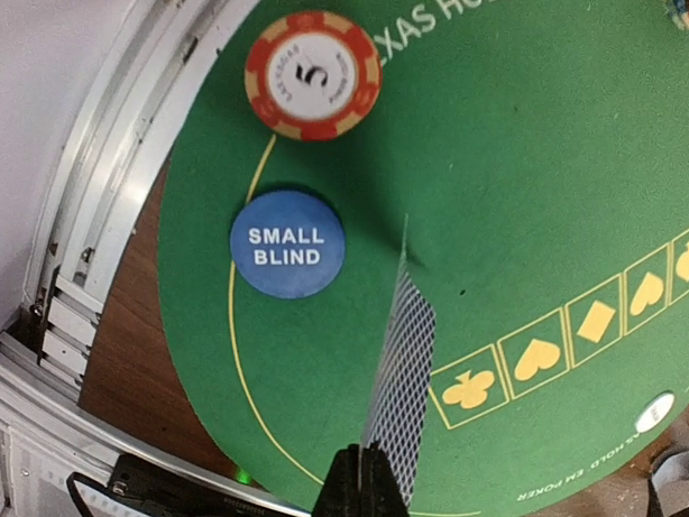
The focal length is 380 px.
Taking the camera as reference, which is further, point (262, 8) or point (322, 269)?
point (322, 269)

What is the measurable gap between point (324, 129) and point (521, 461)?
0.922 ft

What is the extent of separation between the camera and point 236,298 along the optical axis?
6.61 inches

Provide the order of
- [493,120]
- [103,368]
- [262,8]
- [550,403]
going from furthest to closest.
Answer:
[550,403] → [103,368] → [493,120] → [262,8]

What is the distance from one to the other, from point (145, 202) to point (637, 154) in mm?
242

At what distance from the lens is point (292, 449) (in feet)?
0.703

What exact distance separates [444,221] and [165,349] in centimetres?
15.3

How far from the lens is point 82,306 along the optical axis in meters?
0.189

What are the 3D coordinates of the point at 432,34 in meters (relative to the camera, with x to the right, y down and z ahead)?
(0.033, -0.088, 0.127)

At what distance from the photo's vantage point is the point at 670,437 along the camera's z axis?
11.42 inches

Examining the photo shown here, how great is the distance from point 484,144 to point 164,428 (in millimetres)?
240

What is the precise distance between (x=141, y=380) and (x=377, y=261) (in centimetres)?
14.9

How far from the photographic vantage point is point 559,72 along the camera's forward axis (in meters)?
0.134

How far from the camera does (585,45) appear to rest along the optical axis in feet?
0.422

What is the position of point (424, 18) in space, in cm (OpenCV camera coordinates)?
(3.0, -9.3, 12.4)

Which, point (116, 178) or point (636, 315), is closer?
point (116, 178)

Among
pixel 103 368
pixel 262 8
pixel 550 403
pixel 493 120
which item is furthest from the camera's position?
pixel 550 403

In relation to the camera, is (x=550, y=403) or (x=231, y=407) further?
(x=550, y=403)

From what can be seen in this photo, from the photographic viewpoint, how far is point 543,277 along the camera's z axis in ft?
0.578

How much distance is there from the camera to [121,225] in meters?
0.168

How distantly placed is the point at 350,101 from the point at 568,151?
11.1cm

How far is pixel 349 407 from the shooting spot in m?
0.201

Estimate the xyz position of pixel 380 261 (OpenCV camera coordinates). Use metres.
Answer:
(0.016, 0.001, 0.166)
